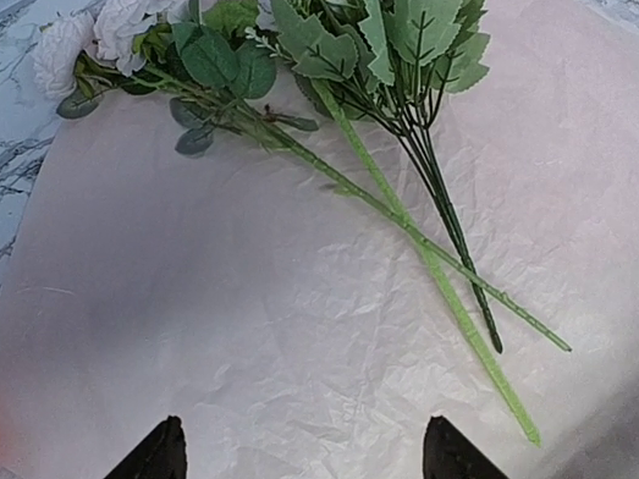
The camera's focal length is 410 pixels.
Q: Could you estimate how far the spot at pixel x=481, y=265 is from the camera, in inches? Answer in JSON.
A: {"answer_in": 10.4}
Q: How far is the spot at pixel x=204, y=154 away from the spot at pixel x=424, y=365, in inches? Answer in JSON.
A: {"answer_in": 8.0}
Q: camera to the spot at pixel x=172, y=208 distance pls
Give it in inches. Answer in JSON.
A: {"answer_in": 10.4}
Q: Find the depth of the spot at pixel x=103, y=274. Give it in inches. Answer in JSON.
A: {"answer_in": 9.8}
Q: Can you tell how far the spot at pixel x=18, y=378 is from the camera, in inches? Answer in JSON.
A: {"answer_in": 8.9}
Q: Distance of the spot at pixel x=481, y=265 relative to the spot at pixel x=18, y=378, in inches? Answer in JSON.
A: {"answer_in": 13.1}
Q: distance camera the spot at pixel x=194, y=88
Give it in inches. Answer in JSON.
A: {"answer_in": 10.7}
